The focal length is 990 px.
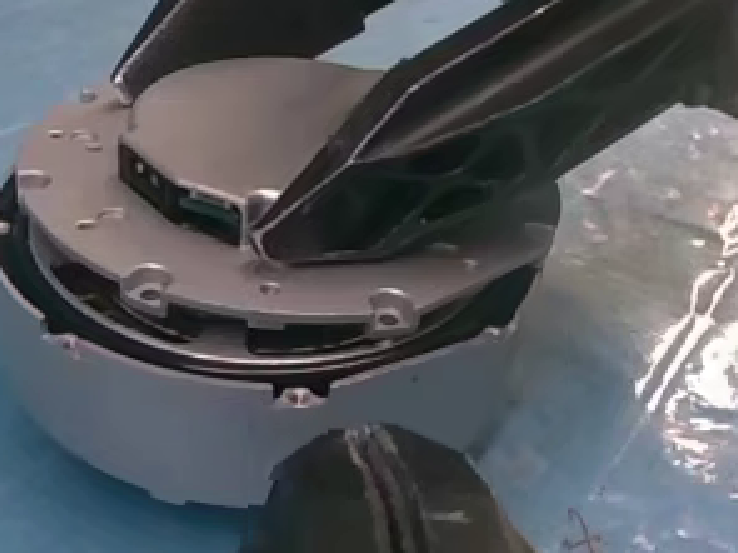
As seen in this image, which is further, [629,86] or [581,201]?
[581,201]

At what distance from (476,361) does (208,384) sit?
0.130ft

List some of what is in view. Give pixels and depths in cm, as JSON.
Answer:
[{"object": "motor housing", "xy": [173, 426], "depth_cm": 13.3}]

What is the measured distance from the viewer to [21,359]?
14.2cm

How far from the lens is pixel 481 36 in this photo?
0.14 metres

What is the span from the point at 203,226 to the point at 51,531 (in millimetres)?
53

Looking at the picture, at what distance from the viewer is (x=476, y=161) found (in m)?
0.14

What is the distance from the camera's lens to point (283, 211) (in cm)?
13.3

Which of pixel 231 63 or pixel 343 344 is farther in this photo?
pixel 231 63

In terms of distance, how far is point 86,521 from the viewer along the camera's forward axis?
0.483 ft

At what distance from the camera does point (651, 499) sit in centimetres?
16.9

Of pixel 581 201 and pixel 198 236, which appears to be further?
pixel 581 201

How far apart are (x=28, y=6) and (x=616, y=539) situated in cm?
27.3

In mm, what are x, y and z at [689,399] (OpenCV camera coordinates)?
(61, 24, 194)

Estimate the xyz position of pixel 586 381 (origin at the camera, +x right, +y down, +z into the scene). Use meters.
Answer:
(0.041, 0.021, 0.194)

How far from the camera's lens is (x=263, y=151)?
149 millimetres

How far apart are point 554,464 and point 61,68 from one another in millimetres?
199

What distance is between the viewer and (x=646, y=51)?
14.1 centimetres
